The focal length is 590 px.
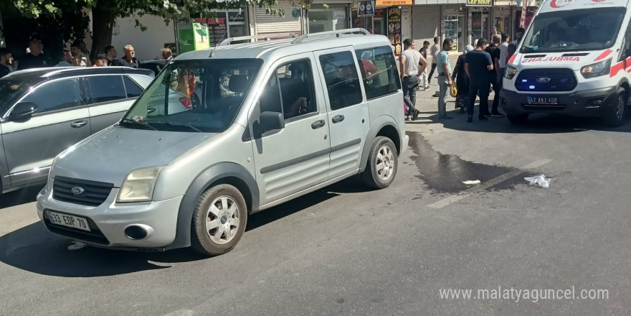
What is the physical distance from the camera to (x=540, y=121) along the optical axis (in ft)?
38.5

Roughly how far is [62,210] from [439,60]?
948 centimetres

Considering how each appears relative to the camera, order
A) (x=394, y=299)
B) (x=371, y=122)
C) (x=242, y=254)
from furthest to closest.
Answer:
1. (x=371, y=122)
2. (x=242, y=254)
3. (x=394, y=299)

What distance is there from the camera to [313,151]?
604 centimetres

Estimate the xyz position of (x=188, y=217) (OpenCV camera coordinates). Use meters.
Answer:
(-1.03, 0.48, 4.83)

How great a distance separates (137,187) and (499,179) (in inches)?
185

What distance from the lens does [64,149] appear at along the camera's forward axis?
759cm

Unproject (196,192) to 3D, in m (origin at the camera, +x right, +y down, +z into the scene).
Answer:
(-0.98, 0.28, 4.86)

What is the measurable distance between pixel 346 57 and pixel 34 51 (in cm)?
706

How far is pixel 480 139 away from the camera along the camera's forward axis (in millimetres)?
10312

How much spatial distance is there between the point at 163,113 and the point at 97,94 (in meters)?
2.75

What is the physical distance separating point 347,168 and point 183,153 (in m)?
2.24

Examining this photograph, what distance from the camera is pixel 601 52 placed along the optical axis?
408 inches

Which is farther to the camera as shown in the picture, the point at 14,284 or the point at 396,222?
the point at 396,222

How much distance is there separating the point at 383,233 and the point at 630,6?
26.4 ft

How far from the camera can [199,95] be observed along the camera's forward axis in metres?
5.77

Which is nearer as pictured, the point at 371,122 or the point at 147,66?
the point at 371,122

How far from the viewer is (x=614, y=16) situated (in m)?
10.8

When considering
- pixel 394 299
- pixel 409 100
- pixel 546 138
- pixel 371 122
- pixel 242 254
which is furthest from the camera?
pixel 409 100

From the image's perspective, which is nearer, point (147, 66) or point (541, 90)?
point (541, 90)

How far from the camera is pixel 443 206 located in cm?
648

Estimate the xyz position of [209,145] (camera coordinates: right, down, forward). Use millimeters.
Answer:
(-903, -107, 5051)

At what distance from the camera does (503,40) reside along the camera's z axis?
47.7 feet
